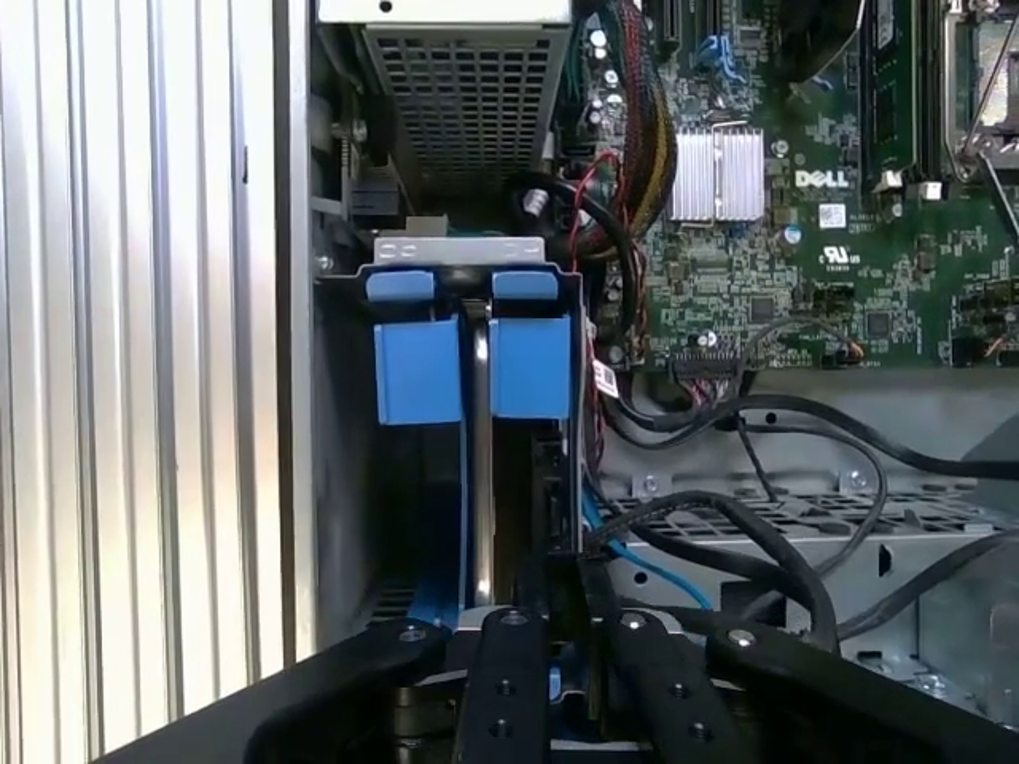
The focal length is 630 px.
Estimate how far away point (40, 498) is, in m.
0.301
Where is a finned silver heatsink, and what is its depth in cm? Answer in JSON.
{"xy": [720, 167], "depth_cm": 29.9}
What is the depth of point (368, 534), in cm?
22.8
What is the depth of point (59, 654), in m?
0.300
